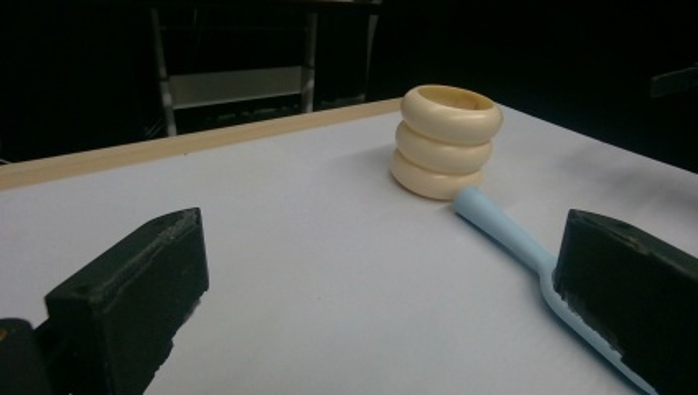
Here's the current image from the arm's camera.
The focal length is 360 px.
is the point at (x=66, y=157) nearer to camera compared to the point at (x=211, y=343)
No
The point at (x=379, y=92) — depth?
1736 mm
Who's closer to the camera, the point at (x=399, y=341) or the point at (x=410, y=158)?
The point at (x=399, y=341)
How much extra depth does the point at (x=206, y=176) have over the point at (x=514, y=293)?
86 mm
